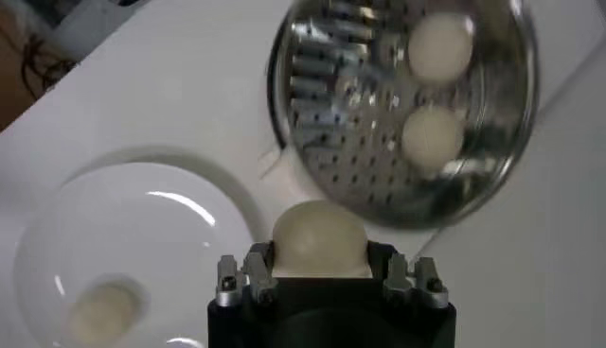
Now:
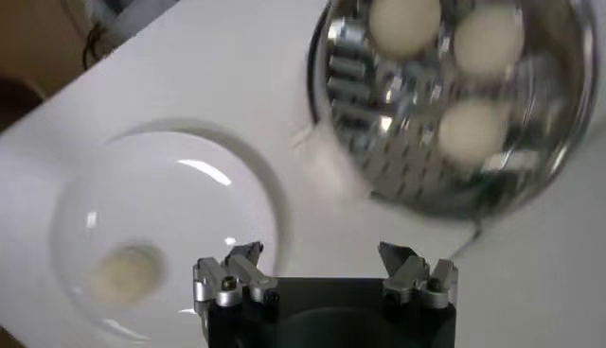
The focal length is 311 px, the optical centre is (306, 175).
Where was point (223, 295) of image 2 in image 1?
on the gripper
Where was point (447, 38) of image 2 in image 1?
[401, 48]
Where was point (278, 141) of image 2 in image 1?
[246, 157]
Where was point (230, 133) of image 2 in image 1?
[195, 156]
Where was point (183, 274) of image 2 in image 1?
[164, 303]
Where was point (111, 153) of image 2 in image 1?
[69, 193]
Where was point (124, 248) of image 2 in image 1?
[98, 286]
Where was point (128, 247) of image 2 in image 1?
[102, 285]
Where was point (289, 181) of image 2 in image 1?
[261, 196]
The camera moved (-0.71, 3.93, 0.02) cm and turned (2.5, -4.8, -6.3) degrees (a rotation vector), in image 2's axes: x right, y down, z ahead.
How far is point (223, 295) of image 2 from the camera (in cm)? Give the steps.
In image 1: it moves with the camera, so can't triangulate
Estimated depth ≈ 13.9 cm
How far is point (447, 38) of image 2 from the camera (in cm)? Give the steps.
In image 1: (401, 48)
Lens distortion: small
Without the rotation = (401, 48) rotated by (-2.5, 4.8, 6.3) degrees = (441, 73)
Parallax in y = 73 − 38 = 35 px
Pixels from centre = 73 − 175 = -102 px
Depth = (focal length × move down − pixels from centre × move ahead) / parallax = (311 × 3.93 − (-102) × 0.02) / 35 = (1222.23 − (-2.04)) / 35 = 1224.27 / 35 = 35.0 cm
